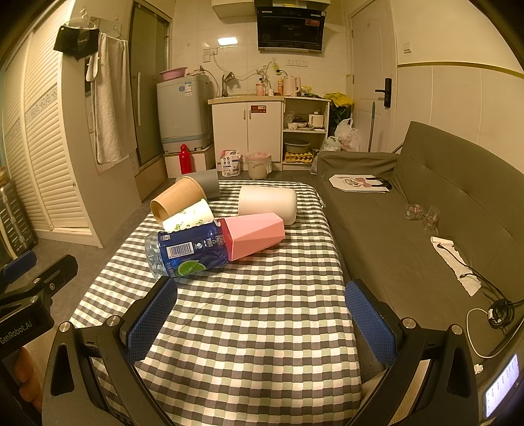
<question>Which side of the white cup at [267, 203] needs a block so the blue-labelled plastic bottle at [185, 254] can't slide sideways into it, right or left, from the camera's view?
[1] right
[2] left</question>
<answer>2</answer>
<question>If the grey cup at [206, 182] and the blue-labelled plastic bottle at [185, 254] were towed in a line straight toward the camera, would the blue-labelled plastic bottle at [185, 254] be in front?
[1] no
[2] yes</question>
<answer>2</answer>
